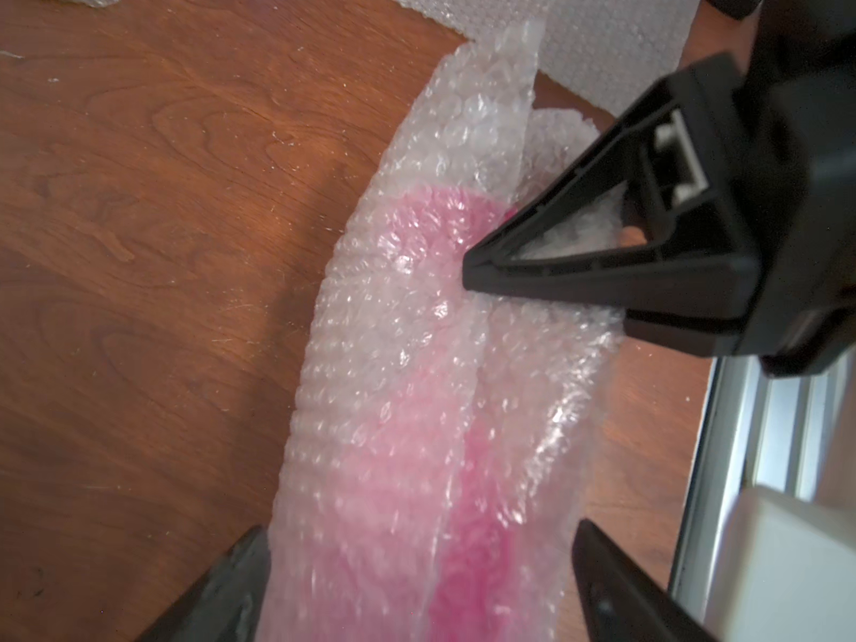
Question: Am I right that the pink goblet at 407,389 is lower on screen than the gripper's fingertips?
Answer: no

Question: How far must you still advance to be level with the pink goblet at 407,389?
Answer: 41 mm

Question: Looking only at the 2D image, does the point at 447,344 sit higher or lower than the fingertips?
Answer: higher

